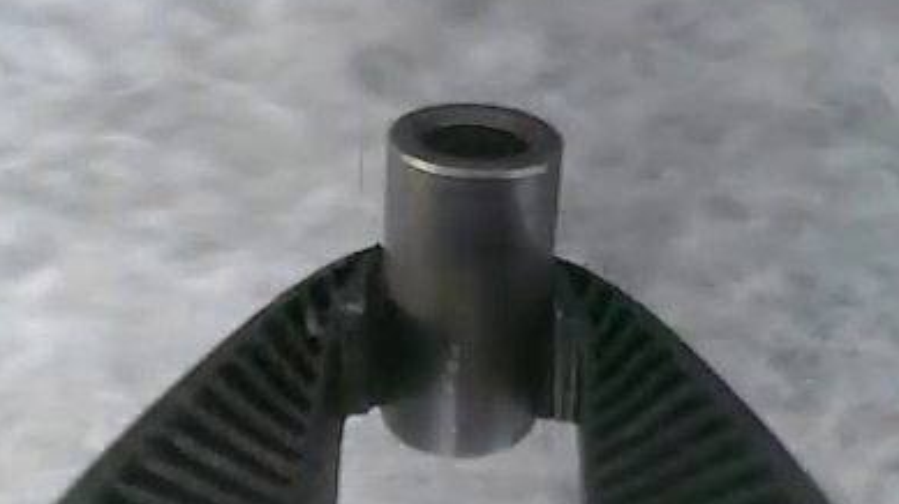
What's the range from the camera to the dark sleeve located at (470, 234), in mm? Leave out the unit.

106

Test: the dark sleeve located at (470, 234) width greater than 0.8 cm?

yes

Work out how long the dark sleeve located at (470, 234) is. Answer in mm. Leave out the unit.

39

